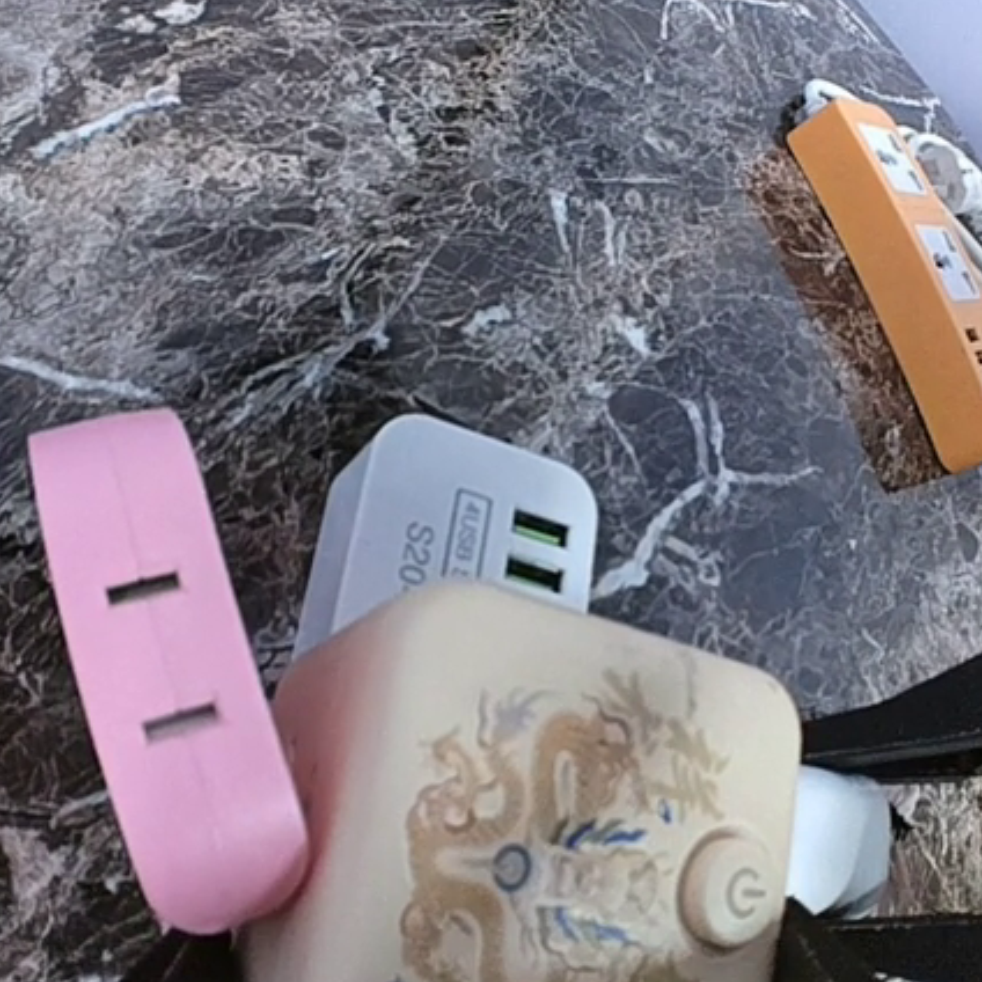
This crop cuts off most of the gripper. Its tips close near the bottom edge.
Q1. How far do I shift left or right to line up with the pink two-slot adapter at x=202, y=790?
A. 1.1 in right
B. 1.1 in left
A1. B.

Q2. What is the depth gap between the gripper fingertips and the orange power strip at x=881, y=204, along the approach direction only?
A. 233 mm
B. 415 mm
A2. A.

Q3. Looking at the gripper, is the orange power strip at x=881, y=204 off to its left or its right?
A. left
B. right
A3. B.

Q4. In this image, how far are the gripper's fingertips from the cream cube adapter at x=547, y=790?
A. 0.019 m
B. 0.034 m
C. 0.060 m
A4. B.

